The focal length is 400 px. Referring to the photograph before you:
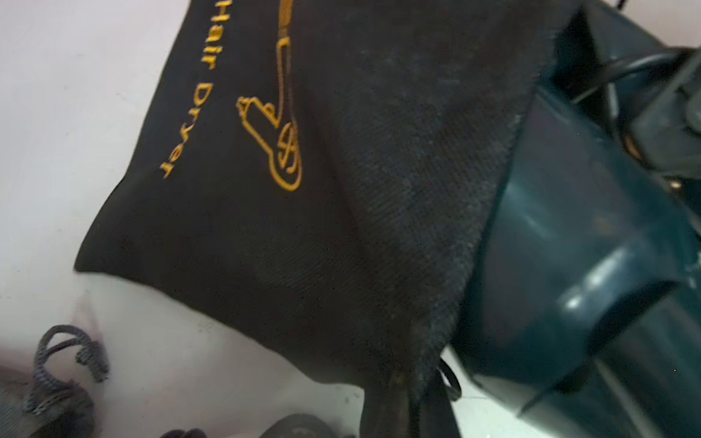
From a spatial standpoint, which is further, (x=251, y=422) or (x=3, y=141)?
(x=3, y=141)

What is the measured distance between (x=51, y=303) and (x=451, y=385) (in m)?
0.216

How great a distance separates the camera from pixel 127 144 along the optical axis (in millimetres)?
270

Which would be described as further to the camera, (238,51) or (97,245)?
(97,245)

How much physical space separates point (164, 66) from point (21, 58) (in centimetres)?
11.9

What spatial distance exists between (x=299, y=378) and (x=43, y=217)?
0.179m

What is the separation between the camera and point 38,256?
26.0cm

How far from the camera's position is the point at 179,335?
9.10 inches

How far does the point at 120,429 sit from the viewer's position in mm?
225

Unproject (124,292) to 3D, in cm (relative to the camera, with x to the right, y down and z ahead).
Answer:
(-11.8, 3.5, 24.4)

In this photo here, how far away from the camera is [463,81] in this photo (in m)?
0.096

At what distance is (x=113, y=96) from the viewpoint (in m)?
0.282

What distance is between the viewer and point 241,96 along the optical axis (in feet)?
0.673

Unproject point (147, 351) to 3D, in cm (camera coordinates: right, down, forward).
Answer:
(-10.1, 6.1, 23.3)

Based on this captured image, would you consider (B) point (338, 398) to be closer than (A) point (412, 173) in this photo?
No

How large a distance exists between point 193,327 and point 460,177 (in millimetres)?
186

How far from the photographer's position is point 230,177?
7.58 inches
